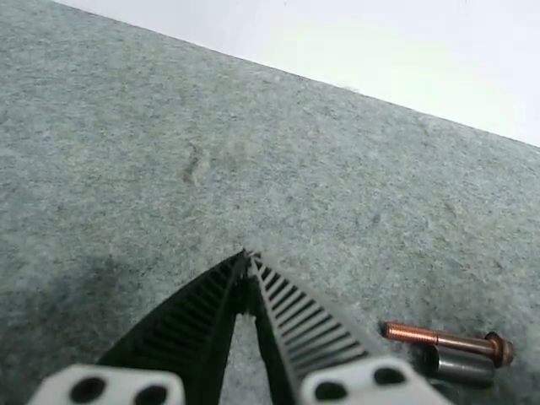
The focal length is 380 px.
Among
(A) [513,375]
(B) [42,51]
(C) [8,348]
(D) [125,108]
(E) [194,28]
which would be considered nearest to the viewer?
(C) [8,348]

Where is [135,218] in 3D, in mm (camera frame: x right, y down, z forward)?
(-86, 9, 243)

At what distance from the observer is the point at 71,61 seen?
1.162ft

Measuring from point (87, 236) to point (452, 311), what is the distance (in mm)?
231

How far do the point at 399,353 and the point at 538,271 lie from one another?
0.505ft

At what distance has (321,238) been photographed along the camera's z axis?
265mm

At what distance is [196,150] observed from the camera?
0.995 feet

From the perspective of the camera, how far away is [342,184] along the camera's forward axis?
313 mm

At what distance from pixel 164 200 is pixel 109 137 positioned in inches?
3.06

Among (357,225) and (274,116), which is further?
(274,116)

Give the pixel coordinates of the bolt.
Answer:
[442, 341]

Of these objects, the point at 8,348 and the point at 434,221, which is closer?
the point at 8,348

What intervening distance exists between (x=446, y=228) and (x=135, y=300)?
0.772 ft

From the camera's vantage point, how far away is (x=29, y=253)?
212mm

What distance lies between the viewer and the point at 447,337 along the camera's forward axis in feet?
0.721

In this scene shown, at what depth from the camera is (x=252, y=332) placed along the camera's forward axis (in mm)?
206

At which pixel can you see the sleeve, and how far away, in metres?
[460,367], 0.205 metres

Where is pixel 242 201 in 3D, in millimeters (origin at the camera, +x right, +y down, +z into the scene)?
(-20, -2, 274)

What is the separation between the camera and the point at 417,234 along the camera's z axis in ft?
0.947
